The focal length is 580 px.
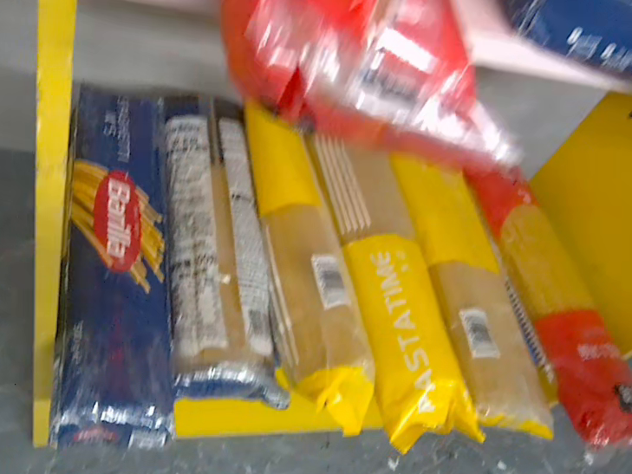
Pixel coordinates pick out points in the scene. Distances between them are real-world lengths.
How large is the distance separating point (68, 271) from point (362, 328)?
20.0cm

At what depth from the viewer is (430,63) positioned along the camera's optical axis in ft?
0.466

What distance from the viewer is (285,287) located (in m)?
0.415

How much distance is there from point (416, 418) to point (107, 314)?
216mm

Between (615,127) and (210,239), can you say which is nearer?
(210,239)

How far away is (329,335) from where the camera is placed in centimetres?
39.4

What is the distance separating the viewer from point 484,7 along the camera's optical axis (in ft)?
0.820

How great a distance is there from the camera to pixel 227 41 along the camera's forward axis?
0.143m

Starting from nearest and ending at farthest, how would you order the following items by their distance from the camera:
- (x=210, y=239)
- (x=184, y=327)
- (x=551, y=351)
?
(x=184, y=327) < (x=210, y=239) < (x=551, y=351)

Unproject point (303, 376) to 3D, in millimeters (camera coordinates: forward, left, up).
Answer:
(383, 10, -85)

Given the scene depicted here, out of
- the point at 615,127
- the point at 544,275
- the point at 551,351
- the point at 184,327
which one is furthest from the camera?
the point at 615,127

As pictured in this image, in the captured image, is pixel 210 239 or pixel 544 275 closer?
pixel 210 239

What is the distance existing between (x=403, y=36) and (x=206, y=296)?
0.279m

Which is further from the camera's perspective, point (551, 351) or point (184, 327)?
point (551, 351)

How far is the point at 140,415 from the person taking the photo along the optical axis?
12.68 inches

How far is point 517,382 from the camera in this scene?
0.457m

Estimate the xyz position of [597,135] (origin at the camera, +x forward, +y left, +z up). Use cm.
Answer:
(59.6, -26.9, 9.3)

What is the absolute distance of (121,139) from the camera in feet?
1.416

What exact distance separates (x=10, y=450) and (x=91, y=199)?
213mm

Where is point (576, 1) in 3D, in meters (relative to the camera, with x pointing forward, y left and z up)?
(0.226, -0.095, 0.082)

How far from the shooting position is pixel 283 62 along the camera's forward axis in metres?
0.136

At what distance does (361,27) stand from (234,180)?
331 millimetres

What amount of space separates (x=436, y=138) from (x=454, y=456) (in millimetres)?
521
